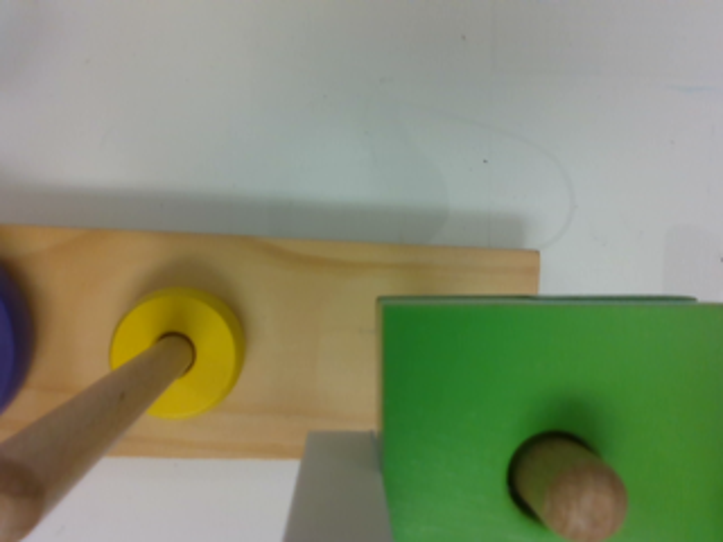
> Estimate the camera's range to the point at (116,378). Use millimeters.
169 mm
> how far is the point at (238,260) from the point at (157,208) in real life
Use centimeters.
4.6 cm
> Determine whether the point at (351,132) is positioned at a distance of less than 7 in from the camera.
no
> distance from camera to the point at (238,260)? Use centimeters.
26.7 cm
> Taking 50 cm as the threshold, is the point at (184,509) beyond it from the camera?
no
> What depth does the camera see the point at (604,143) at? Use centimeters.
29.7 cm
